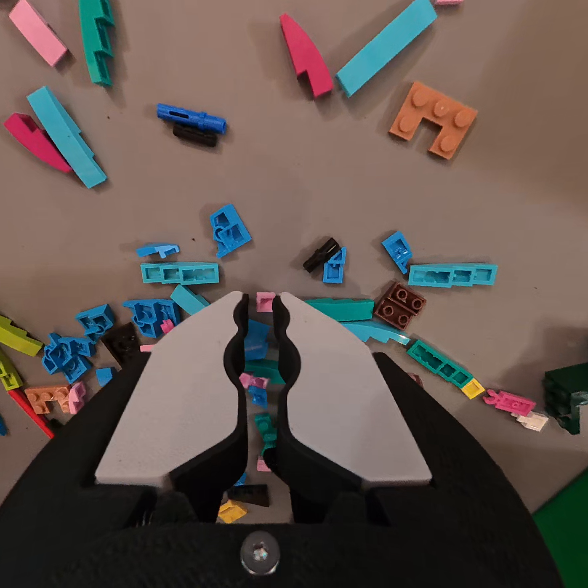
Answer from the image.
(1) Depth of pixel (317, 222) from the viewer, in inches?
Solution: Roughly 5.5 inches
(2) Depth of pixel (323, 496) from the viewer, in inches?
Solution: Roughly 2.7 inches
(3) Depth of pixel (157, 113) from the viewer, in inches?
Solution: Roughly 4.7 inches
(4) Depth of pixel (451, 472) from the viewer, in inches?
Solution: Roughly 2.6 inches
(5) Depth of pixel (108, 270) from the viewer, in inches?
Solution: Roughly 5.7 inches
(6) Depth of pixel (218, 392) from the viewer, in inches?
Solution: Roughly 3.1 inches
